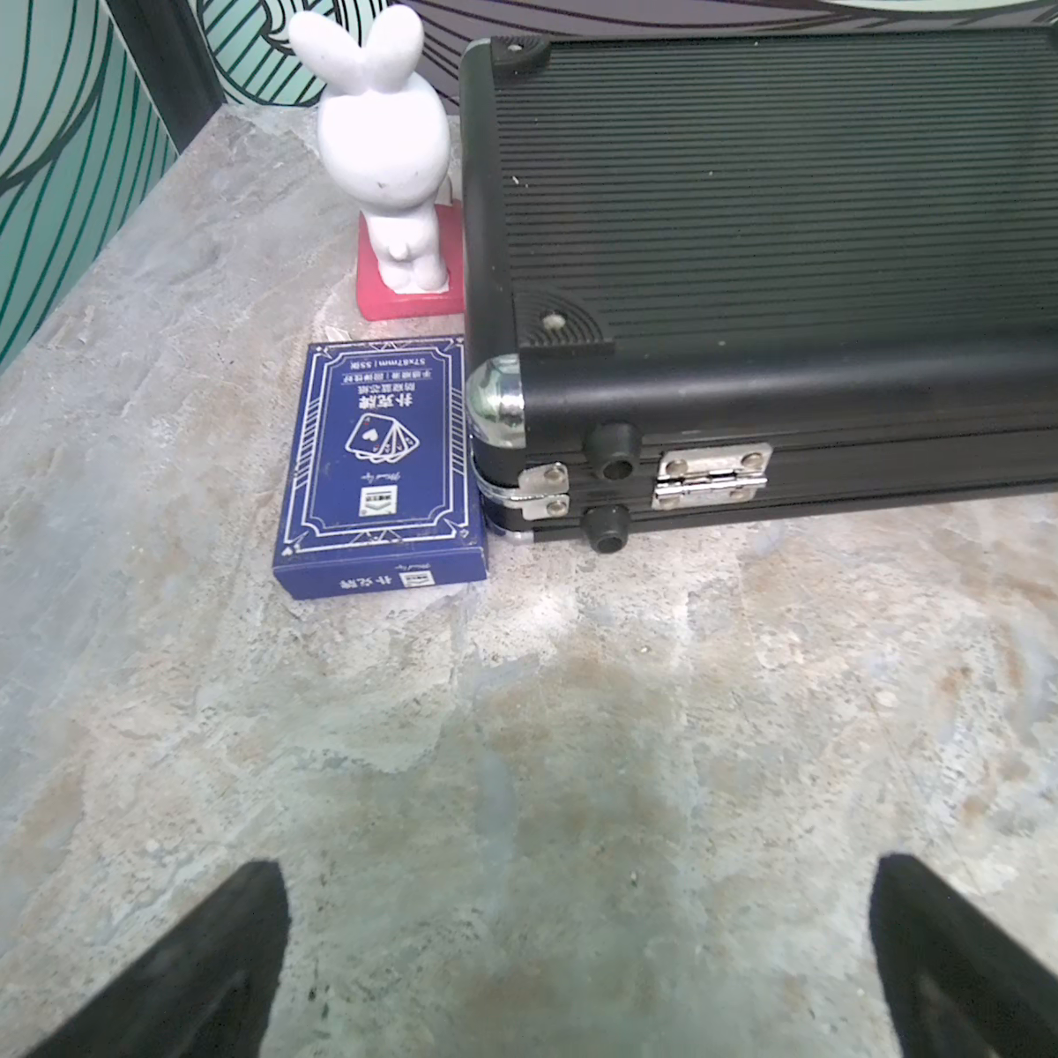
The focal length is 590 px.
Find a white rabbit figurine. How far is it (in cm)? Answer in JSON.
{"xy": [388, 153], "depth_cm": 19.5}
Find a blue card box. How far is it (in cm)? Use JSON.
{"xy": [376, 466], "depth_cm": 19.4}
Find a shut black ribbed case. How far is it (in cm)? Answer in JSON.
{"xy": [930, 230], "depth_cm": 18.2}
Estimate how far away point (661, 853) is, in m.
0.15
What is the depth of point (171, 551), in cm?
20.2
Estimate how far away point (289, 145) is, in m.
0.34
